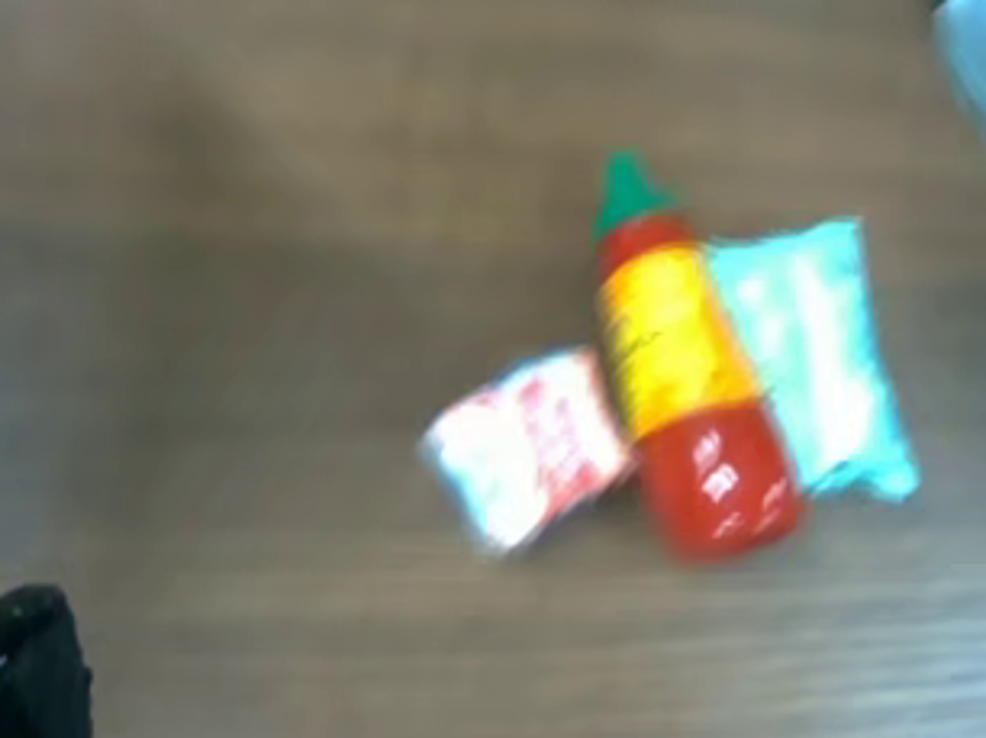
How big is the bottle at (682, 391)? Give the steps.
Actual size: about 15.9 cm
Edge pixels: (606, 198), (744, 549)
Apparent size = sqrt((744 - 606)^2 + (549 - 198)^2) = 377 px
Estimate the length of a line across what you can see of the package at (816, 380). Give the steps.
Actual size: about 11.2 cm
Edge pixels: (782, 236), (841, 487)
Apparent size = sqrt((841 - 782)^2 + (487 - 236)^2) = 258 px
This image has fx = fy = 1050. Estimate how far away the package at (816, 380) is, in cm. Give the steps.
Depth = focal length * actual size / apparent size = 1050 * 11.2 / 258 = 45.6 cm
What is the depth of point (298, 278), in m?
0.42
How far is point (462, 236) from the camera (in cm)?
45.6
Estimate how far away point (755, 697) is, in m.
0.42
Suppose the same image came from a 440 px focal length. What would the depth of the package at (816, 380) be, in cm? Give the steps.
Depth = focal length * actual size / apparent size = 440 * 11.2 / 258 = 19.1 cm
